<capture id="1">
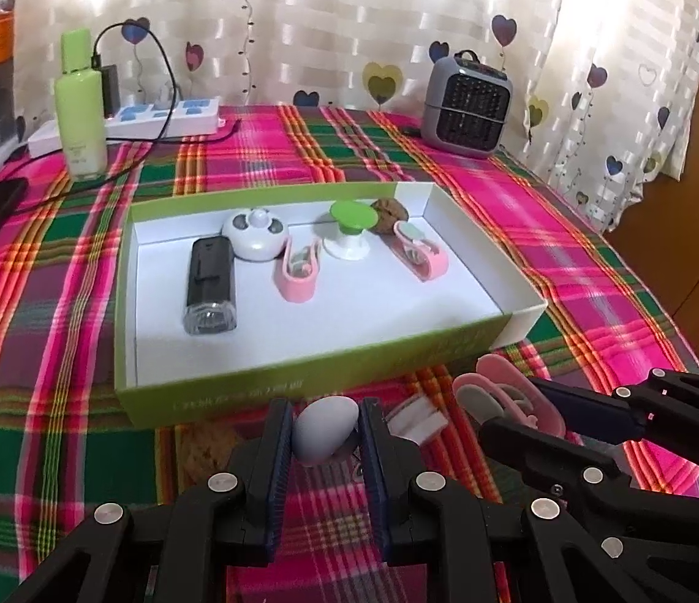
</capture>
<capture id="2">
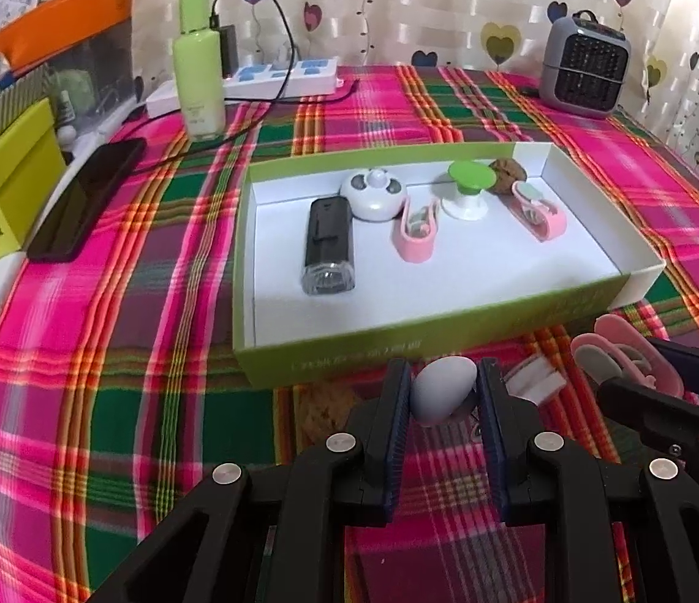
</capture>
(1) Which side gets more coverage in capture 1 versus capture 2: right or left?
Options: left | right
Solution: right
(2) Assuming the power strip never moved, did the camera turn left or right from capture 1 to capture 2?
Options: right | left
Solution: left
